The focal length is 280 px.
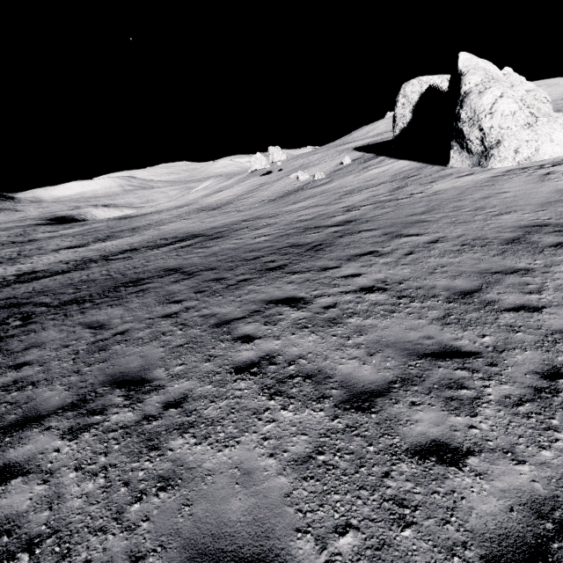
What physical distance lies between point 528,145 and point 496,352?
19041 mm

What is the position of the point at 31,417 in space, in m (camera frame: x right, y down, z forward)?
(-4.46, 2.42, 5.01)

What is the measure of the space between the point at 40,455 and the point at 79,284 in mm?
13475

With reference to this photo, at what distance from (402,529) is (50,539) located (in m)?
3.71

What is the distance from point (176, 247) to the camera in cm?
2111

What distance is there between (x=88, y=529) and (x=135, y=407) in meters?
1.83

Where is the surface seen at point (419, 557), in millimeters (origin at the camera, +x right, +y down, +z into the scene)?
(1210, 2424, 2475)

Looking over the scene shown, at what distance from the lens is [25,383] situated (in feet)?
20.3

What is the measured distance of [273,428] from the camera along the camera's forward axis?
3.98 metres

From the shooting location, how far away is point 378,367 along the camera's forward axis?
483 cm

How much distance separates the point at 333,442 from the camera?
364 centimetres

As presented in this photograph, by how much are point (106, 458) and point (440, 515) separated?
164 inches

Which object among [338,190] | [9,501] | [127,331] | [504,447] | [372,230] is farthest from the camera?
[338,190]

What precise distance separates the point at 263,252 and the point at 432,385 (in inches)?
404

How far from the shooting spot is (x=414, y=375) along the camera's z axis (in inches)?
178

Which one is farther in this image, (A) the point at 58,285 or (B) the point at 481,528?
(A) the point at 58,285

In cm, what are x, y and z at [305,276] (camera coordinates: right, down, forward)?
(80, -16, 933)

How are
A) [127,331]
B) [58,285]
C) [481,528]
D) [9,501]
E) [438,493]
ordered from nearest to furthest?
[481,528], [438,493], [9,501], [127,331], [58,285]

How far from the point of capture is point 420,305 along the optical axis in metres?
6.46

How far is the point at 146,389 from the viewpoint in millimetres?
5223

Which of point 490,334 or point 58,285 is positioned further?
point 58,285

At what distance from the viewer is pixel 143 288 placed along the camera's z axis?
1174 cm

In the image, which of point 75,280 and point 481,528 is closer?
point 481,528
